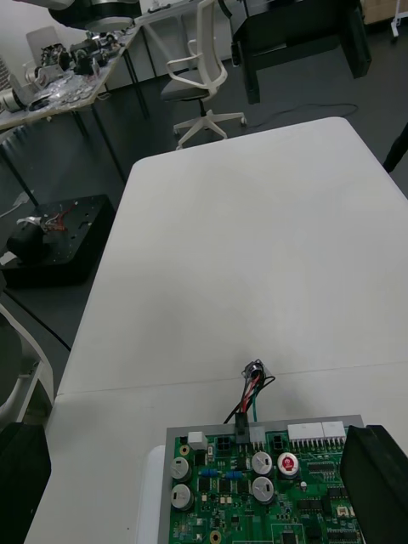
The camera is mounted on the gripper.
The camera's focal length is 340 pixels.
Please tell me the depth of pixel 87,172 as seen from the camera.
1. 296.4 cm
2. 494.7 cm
1
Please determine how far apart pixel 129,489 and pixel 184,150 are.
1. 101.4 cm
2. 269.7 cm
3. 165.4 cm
1
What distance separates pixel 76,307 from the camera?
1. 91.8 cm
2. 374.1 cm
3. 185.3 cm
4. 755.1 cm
3
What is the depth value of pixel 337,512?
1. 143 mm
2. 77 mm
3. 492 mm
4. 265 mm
4
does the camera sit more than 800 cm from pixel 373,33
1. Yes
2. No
2
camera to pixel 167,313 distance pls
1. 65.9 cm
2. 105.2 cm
1
